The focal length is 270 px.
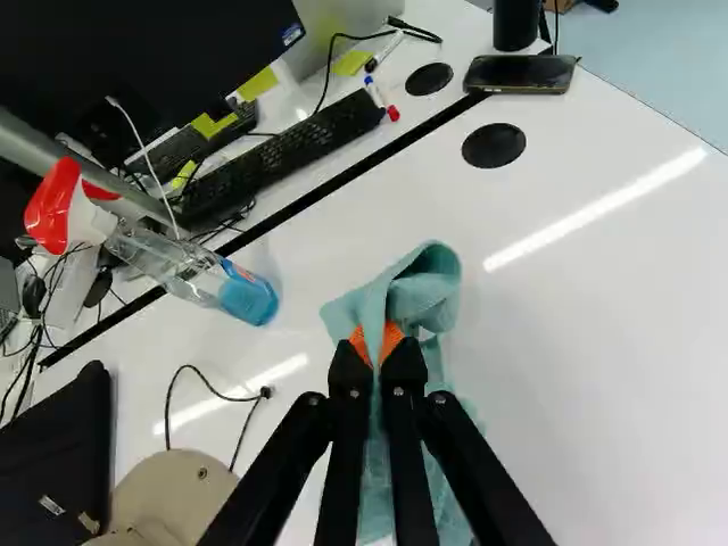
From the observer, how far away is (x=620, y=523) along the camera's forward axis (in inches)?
8.55

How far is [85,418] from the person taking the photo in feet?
1.322

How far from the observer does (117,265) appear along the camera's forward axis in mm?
565

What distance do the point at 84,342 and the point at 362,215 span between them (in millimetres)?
642

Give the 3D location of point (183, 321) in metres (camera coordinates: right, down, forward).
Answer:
(-0.335, 0.067, 0.474)

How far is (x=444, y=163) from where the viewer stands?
430 mm

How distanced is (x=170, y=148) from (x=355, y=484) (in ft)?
3.017

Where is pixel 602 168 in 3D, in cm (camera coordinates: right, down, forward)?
(29.3, -14.7, 34.5)

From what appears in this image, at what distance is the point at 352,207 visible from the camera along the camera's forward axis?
0.457 m

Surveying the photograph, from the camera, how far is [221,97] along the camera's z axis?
0.455 meters

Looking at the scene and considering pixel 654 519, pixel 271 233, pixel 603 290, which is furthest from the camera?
pixel 271 233

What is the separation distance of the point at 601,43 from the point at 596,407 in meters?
2.108

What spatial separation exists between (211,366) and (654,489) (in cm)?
53.0

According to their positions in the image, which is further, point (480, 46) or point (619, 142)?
point (480, 46)

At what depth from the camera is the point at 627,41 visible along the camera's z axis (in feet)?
4.510

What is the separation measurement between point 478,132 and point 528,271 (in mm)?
250

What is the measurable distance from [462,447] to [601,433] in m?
0.240

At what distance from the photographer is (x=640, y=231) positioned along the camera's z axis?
30.2 centimetres

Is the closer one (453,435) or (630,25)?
(453,435)

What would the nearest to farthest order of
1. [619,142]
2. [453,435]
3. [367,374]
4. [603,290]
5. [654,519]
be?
[453,435]
[367,374]
[654,519]
[603,290]
[619,142]

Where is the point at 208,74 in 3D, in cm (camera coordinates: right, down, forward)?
(-26.6, -33.4, 42.7)

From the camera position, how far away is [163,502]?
0.342 metres

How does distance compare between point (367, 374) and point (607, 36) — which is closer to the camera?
point (367, 374)
